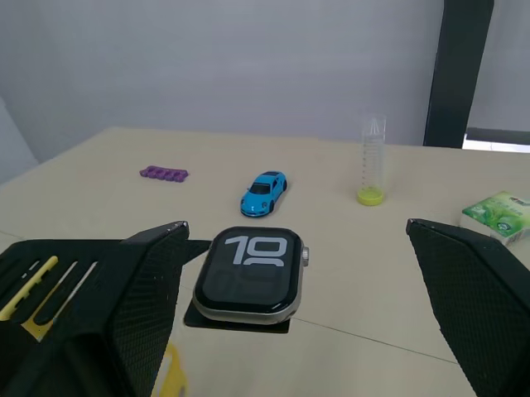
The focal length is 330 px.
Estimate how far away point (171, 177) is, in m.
0.573
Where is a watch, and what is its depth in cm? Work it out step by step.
Position in the image: (249, 283)
Opposite edges: (201, 270), (301, 279)
Apparent size = sqrt((301 - 201)**2 + (279 - 270)**2) = 100 px
Actual size ~ 3.3 cm
Depth = focal length * actual size / apparent size = 330 * 3.3 / 100 = 10.9 cm
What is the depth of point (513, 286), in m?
0.063
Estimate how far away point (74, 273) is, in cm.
13.1
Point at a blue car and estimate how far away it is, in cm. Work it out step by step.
Position in the image: (258, 202)
Opposite edges: (251, 186), (276, 201)
Apparent size = sqrt((276 - 251)**2 + (201 - 186)**2) = 29 px
Actual size ~ 4.2 cm
Depth = focal length * actual size / apparent size = 330 * 4.2 / 29 = 47.8 cm
